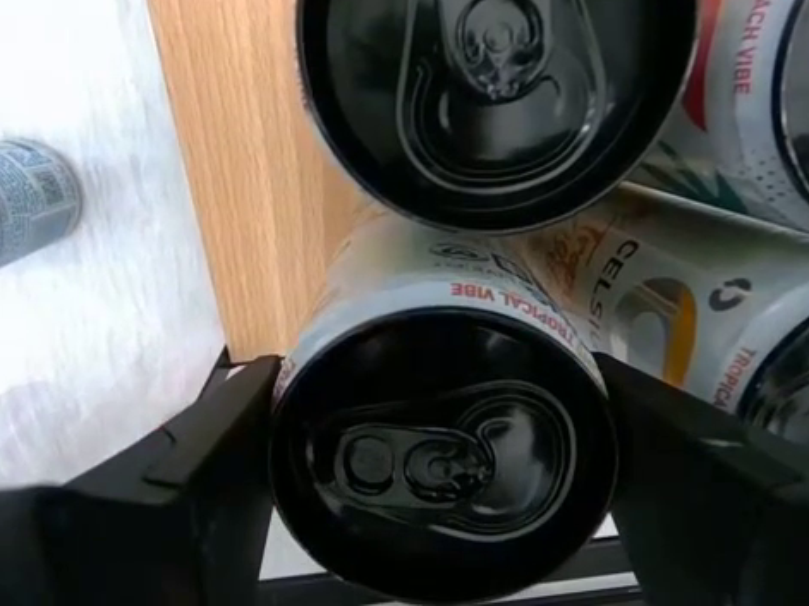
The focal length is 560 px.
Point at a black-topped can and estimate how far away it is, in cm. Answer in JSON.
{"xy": [493, 93], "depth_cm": 7.7}
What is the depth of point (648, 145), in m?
0.078
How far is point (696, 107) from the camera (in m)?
0.094
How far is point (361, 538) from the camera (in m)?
0.090
